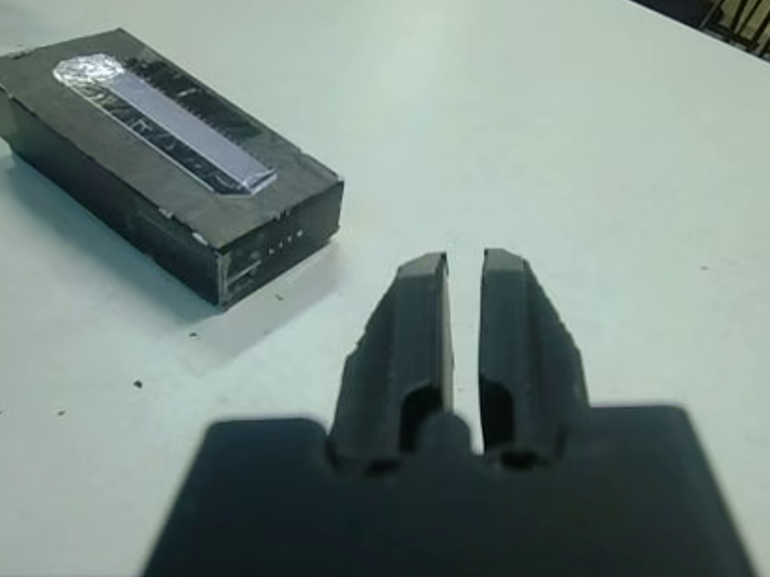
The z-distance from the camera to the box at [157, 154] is 179mm.
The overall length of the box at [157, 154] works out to 123mm.
